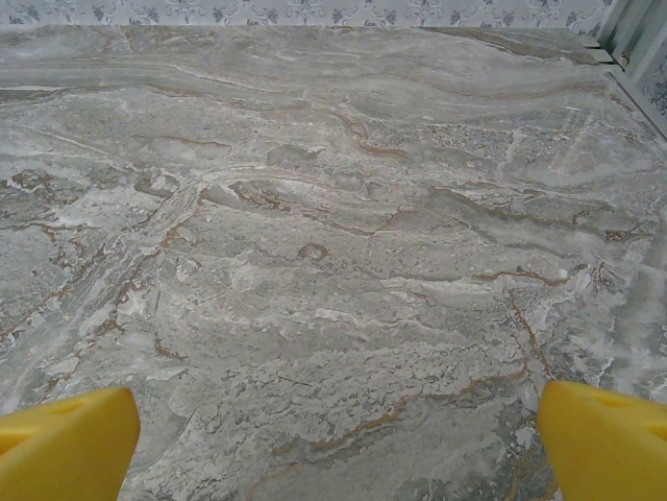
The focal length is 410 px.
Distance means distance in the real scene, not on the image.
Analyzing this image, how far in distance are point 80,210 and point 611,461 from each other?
0.248 metres

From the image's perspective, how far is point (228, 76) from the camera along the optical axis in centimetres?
31.1

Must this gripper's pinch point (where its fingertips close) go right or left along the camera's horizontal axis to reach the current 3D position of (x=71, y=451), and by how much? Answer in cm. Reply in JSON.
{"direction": "left", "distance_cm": 4.9}

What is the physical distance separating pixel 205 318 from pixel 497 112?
233 millimetres

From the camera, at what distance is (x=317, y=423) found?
0.504ft

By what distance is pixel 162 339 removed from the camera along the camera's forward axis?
0.174m

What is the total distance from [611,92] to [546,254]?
0.583ft

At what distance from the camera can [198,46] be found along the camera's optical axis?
34.2 centimetres

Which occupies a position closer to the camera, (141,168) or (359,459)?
(359,459)

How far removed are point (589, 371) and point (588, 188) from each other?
0.386 feet

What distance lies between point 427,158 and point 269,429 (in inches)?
6.97

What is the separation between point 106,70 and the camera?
1.035 ft

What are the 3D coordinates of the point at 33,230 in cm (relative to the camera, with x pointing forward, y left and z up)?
(21.2, 15.8, 1.1)

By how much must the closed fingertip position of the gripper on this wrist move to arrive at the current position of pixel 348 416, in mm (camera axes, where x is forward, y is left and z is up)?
(62, -4, -28)

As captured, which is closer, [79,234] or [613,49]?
[79,234]

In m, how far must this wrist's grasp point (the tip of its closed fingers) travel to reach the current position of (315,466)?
0.066

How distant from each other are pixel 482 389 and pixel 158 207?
0.185 meters

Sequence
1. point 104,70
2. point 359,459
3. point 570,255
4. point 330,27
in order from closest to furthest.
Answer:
point 359,459
point 570,255
point 104,70
point 330,27

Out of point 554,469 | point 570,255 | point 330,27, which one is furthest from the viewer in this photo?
point 330,27

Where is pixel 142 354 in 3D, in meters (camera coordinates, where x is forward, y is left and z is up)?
(0.170, 0.081, -0.043)

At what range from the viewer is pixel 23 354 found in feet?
0.554

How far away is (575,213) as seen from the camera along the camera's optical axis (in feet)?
0.732

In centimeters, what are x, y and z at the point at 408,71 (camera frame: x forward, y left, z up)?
(30.7, -5.5, 13.6)

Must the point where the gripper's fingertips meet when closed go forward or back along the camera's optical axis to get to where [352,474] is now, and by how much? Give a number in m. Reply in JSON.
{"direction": "forward", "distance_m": 0.049}

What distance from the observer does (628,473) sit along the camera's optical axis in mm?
68

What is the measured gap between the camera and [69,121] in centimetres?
27.3

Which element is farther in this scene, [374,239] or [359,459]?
[374,239]
